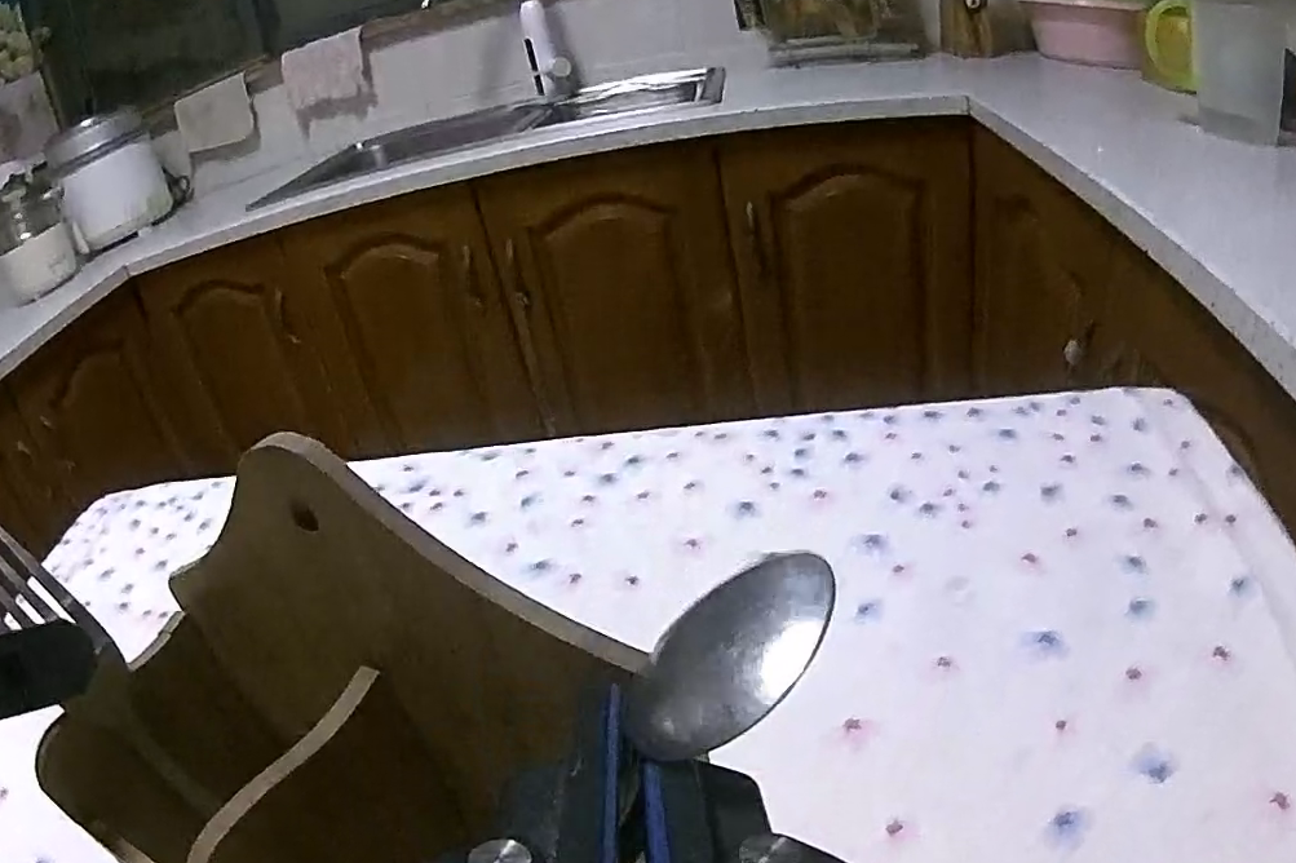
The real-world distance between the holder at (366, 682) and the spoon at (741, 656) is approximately 0.087 m.
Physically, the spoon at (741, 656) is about 0.036 m in length.
